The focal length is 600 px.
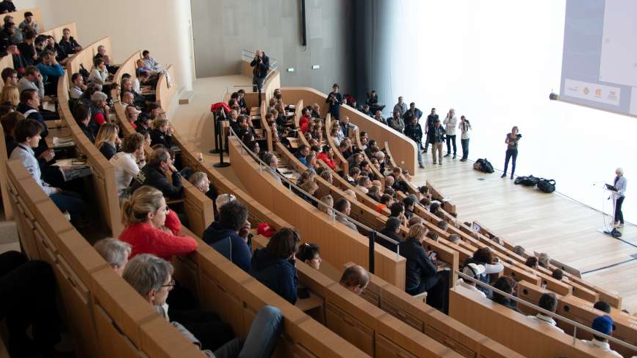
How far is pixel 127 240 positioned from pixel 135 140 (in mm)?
1835

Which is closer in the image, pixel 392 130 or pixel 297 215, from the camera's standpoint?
pixel 297 215

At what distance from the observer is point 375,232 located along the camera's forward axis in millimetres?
4946

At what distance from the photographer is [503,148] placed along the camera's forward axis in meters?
14.4

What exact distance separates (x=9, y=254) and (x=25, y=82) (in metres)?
3.94

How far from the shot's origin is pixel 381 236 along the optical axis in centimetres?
532

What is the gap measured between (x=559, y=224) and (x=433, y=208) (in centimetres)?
360

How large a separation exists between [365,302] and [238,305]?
0.72m

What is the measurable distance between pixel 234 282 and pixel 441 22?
14.8 m

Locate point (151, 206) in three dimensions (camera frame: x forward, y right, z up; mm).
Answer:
(3146, -869, -143)

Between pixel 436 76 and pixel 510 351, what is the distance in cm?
1406

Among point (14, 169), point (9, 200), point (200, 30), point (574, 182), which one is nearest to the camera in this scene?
point (14, 169)

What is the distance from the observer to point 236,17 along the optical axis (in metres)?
17.1

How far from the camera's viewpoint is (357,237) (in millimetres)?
5420

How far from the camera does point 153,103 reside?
9.21m

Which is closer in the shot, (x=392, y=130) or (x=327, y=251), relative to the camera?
(x=327, y=251)

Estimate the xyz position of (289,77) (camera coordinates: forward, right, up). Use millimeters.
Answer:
(18200, -887, 3093)

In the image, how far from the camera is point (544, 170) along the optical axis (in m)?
13.2

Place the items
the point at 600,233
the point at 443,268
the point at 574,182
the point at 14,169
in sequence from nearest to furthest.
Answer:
the point at 14,169, the point at 443,268, the point at 600,233, the point at 574,182

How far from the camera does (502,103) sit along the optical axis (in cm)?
1428

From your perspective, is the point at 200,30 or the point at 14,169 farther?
the point at 200,30

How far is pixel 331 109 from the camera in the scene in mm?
14642

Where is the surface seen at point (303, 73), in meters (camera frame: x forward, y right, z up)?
(18.37, -0.47, 3.26)
